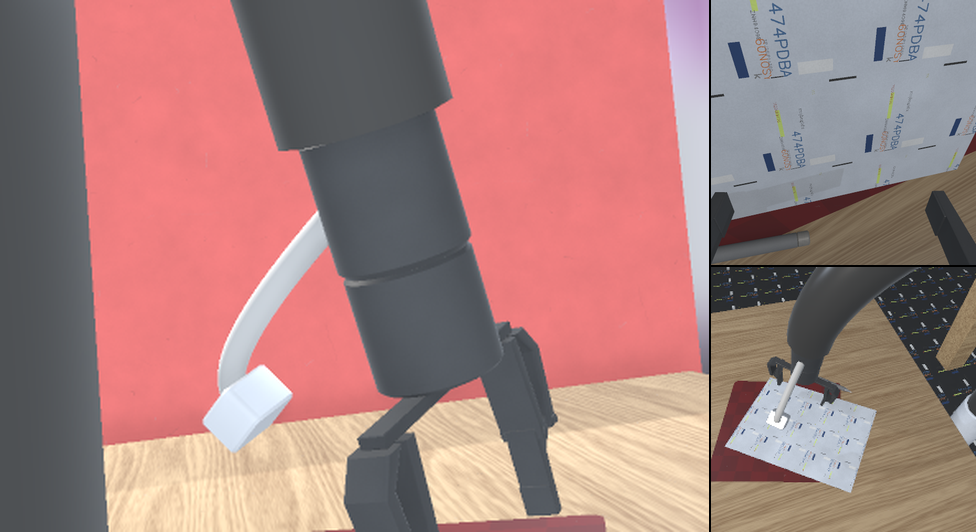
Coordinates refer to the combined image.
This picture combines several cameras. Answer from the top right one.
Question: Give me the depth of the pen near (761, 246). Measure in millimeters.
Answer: 167 mm or so.

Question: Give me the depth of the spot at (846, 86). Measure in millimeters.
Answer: 109 mm or so.

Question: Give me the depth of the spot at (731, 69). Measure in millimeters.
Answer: 89 mm or so.

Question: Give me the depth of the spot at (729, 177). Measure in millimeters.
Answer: 125 mm or so.

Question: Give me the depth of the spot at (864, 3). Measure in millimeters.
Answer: 88 mm or so.

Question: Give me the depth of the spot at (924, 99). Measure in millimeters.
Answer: 129 mm or so.

